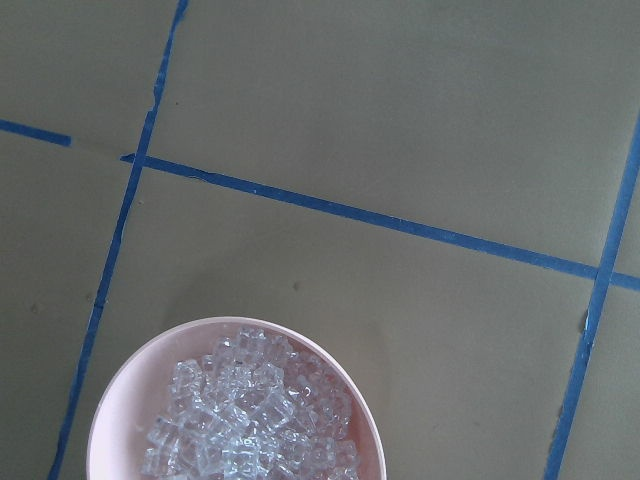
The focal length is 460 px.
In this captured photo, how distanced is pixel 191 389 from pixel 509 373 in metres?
0.25

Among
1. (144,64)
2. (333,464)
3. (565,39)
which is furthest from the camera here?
(144,64)

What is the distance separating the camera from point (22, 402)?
428 mm

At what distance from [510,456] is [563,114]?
0.906 feet

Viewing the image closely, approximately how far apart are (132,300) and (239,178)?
5.78 inches

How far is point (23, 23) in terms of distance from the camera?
0.45 meters

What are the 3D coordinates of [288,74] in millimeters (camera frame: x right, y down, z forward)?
(-29, -144, 406)

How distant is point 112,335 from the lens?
418 millimetres

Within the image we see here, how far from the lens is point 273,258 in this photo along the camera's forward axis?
1.313ft

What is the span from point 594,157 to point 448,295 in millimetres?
159

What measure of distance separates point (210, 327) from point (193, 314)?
0.09 metres

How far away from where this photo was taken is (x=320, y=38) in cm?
40.3

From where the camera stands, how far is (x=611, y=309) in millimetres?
360

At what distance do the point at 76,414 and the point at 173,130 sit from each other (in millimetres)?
273

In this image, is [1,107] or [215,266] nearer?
[215,266]

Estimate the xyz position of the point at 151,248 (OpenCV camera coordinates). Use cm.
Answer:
(-15.3, 0.9, 41.7)

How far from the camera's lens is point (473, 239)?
1.237ft

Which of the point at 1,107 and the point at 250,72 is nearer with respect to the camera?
the point at 250,72

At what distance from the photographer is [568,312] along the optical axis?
0.36m

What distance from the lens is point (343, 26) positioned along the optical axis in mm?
401

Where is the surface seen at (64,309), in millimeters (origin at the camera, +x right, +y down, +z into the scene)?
(-237, 65, 426)

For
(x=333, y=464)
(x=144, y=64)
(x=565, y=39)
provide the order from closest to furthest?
(x=333, y=464) → (x=565, y=39) → (x=144, y=64)
